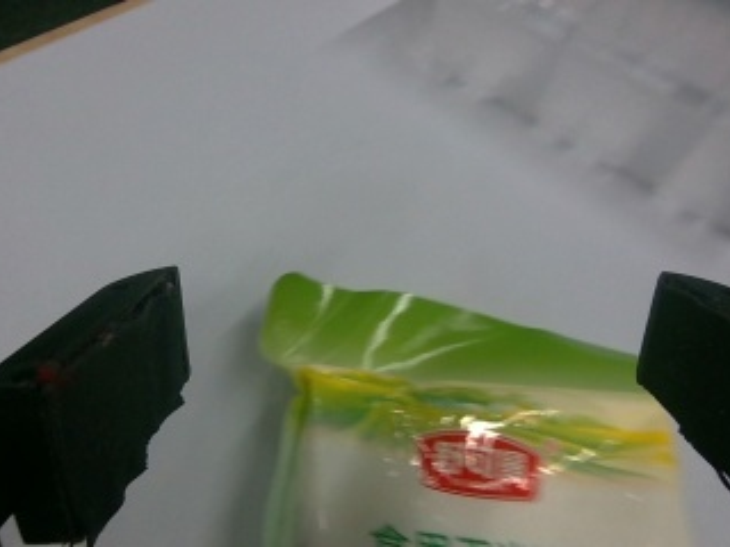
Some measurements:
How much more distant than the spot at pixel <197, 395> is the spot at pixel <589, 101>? 0.075 m
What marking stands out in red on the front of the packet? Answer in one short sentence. It has a red logo with pale characters inside it.
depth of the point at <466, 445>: 0.152 m
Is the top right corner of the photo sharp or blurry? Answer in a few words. Quite blurry
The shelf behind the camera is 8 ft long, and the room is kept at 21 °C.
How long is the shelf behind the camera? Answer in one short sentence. The shelf behind the camera is 8 ft long.
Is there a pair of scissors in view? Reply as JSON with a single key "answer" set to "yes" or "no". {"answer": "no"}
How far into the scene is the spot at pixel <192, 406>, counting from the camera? 0.176 m
